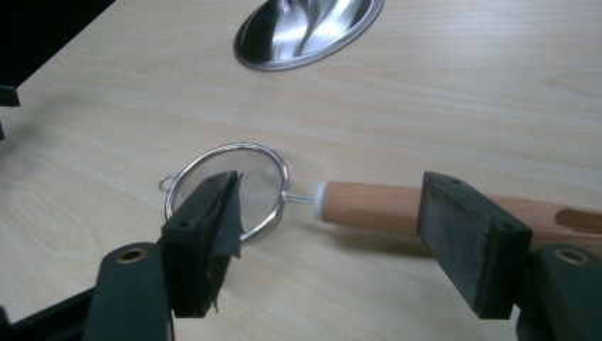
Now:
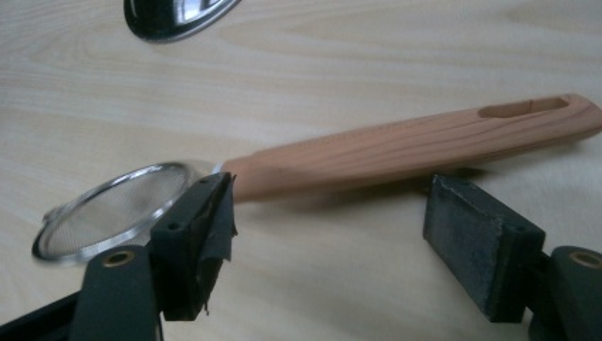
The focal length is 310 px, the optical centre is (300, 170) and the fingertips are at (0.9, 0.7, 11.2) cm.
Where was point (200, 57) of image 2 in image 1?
[299, 84]
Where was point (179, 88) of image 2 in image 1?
[277, 102]
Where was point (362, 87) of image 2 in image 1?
[435, 115]
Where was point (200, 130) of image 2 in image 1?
[294, 132]
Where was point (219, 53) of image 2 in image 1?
[316, 82]
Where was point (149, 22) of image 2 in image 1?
[258, 55]
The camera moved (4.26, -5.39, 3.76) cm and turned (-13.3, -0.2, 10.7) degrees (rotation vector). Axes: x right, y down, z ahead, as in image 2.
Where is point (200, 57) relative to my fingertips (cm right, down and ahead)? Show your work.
Same point in image 1: (299, 84)
Lens distortion: small
With the camera's turn undone = (299, 84) rotated by (13.3, 0.2, -10.7) degrees = (275, 2)
Disparity in x = 275 - 200 = 75 px
Pixels from centre = 275 - 300 = -25 px
Depth = (focal length · move right - pixels from centre · move ahead) / disparity = (310 · 4.26 - (-25) · 3.76) / 75 = (1320.6 - (-94)) / 75 = 1414.6 / 75 = 18.9 cm
Right of the camera = (x - centre x) · depth / focal length = (200 - 300) · 18.9 / 310 = -6.1 cm
Down from the camera = (y - centre y) · depth / focal length = (57 - 170) · 18.9 / 310 = -6.9 cm
Offset = (right, down, depth) - fingertips = (-6.1, -6.9, 18.9) - (0.9, 0.7, 11.2) = (-7.0, -7.6, 7.7) cm
Between the fingers? no
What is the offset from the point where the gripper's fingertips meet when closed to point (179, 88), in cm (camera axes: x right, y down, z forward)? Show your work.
Same point in image 1: (277, 102)
Lens distortion: small
With the camera's turn undone = (277, 102) rotated by (13.3, 0.2, -10.7) degrees = (256, 28)
Disparity in x = 256 - 179 = 77 px
Pixels from centre = 256 - 300 = -44 px
Depth = (focal length · move right - pixels from centre · move ahead) / disparity = (310 · 4.26 - (-44) · 3.76) / 77 = (1320.6 - (-165.44)) / 77 = 1486.04 / 77 = 19.3 cm
Right of the camera = (x - centre x) · depth / focal length = (179 - 300) · 19.3 / 310 = -7.5 cm
Down from the camera = (y - centre y) · depth / focal length = (88 - 170) · 19.3 / 310 = -5.1 cm
Offset = (right, down, depth) - fingertips = (-7.5, -5.1, 19.3) - (0.9, 0.7, 11.2) = (-8.4, -5.8, 8.1) cm
Between the fingers? no
